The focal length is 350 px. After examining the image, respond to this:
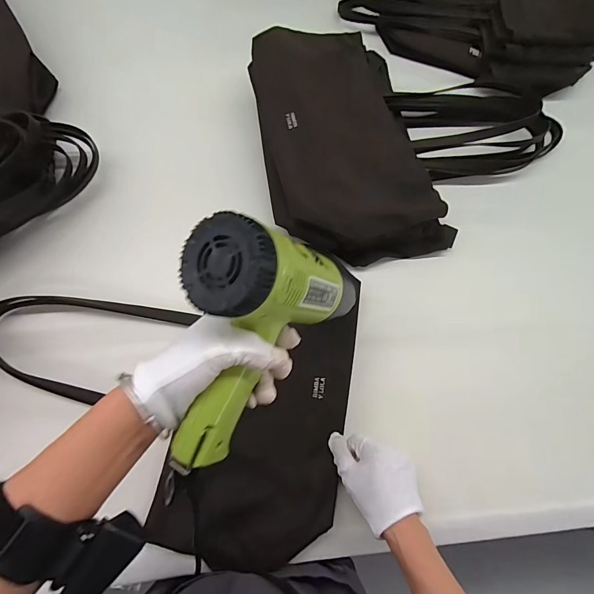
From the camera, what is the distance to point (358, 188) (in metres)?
0.506

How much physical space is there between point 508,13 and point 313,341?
0.770m

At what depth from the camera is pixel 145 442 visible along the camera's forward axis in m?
0.264

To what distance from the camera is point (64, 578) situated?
232 millimetres

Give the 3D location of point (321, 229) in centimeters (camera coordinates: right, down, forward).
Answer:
(3.6, -9.8, 49.8)

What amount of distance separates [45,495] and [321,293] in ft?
0.784

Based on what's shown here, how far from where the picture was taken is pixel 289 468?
42.6 cm

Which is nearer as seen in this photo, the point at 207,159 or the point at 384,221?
the point at 384,221

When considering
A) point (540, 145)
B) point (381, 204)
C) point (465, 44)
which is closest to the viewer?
point (381, 204)

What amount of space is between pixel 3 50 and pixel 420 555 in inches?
37.05

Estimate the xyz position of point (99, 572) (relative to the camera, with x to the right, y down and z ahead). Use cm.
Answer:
(-13.8, 19.3, 24.3)

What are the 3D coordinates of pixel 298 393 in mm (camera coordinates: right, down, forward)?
(2, 126, 453)

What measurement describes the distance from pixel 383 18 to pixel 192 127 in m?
0.463

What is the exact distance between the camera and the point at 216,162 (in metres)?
0.707

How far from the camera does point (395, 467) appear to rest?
1.316ft

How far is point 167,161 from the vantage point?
2.211 ft

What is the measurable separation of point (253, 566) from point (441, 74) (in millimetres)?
860

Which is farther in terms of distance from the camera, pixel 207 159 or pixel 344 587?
pixel 207 159

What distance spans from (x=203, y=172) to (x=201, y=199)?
0.170 ft

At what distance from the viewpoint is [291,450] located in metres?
0.432

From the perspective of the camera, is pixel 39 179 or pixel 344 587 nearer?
pixel 344 587

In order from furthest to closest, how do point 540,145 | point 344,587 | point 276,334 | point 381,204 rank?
point 540,145, point 381,204, point 344,587, point 276,334

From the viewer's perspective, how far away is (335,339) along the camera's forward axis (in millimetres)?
471
